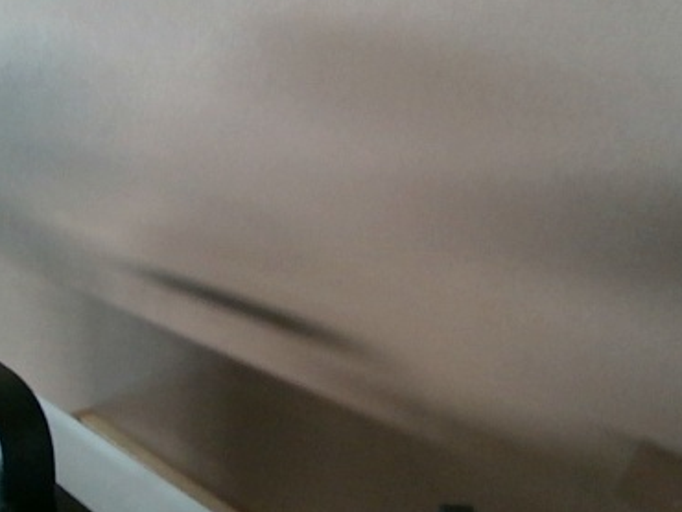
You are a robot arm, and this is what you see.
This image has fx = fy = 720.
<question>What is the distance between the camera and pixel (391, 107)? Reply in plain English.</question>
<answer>By my estimate, pixel (391, 107) is 25.5 cm from the camera.</answer>
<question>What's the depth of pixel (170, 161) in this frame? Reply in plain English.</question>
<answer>From where the picture was taken, pixel (170, 161) is about 34.3 cm away.</answer>
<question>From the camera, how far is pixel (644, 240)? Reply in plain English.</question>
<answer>The depth of pixel (644, 240) is 20.6 cm.</answer>
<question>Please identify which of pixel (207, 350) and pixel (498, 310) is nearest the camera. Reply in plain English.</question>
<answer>Of pixel (207, 350) and pixel (498, 310), the one in front from the camera's view is pixel (498, 310).</answer>
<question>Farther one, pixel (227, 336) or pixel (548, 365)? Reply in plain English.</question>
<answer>Between pixel (227, 336) and pixel (548, 365), the greater distance from the camera belongs to pixel (227, 336).</answer>
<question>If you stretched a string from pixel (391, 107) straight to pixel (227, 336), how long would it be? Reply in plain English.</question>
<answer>The segment joining pixel (391, 107) and pixel (227, 336) has a length of 13.7 cm.</answer>
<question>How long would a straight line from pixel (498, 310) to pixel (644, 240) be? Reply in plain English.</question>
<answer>The direct distance between pixel (498, 310) and pixel (644, 240) works out to 5.1 cm.</answer>
